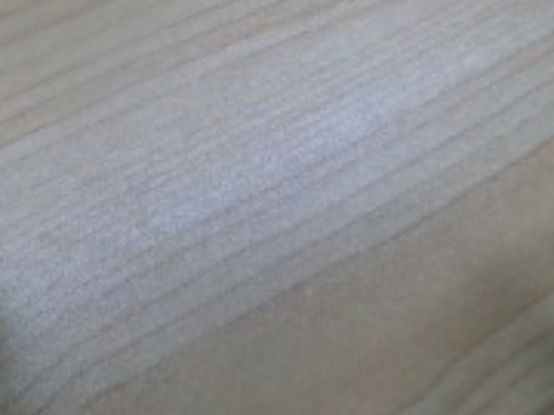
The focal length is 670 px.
Is pixel (103, 299) further away from the camera than pixel (549, 1)? (yes/no)

No

Pixel (392, 44) nearer to the lens than pixel (330, 324)? (yes/no)

No

Check whether the distance from the camera to pixel (124, 232) exceeds 0.24 metres. (yes/no)

No

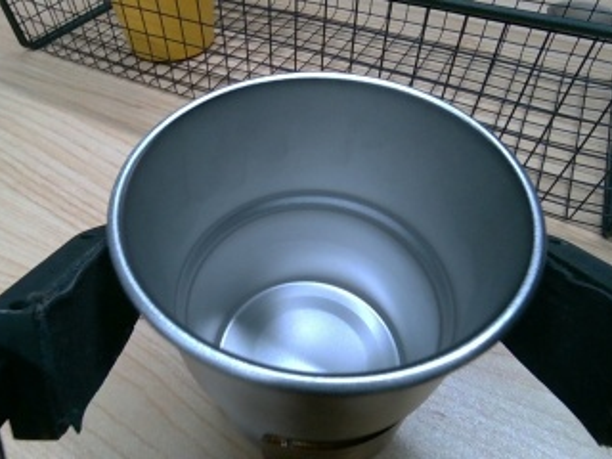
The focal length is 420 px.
Is pixel (211, 213) further away from the camera than pixel (532, 87)? (yes/no)

No

Pixel (207, 157) nearer to the lens than pixel (523, 438)? (yes/no)

Yes

Check whether the distance from the camera to pixel (440, 417) exceeds 0.1 metres. (yes/no)

Yes

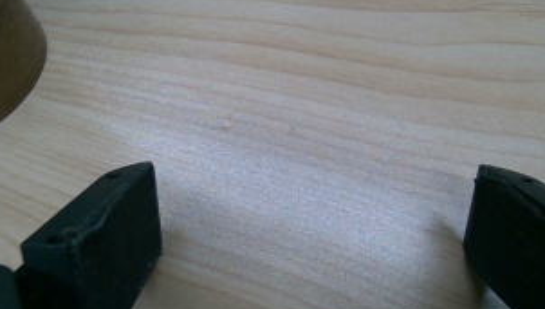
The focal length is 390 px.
Check whether the distance from the camera to pixel (419, 212) exceeds 0.04 metres. (yes/no)

Yes

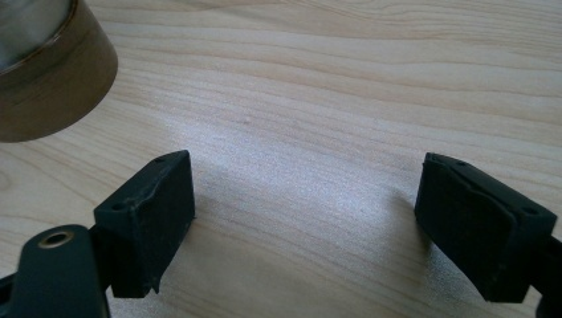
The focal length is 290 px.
Check whether the distance from the camera to pixel (125, 24) exceeds 0.3 metres. (yes/no)

No

